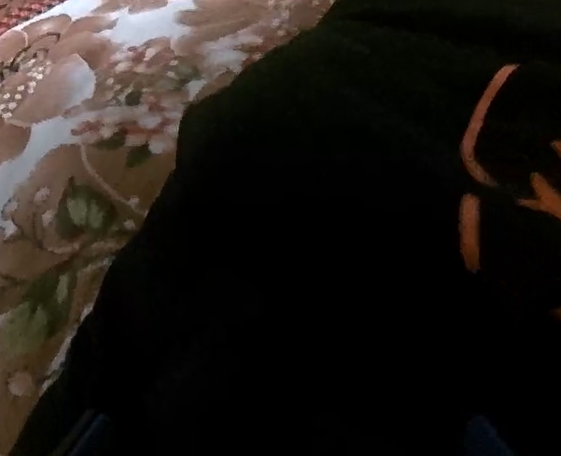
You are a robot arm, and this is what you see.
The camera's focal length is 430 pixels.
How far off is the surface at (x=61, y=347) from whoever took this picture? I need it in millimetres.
Around 129 millimetres

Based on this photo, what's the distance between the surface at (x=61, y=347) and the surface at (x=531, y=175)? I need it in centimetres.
Around 17.6 centimetres

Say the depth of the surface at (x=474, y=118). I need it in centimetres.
Around 14.8 centimetres

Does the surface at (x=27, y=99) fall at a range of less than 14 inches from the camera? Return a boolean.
True

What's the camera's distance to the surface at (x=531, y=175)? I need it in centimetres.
Around 13.7 centimetres

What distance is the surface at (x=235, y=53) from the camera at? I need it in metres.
Around 0.247 metres

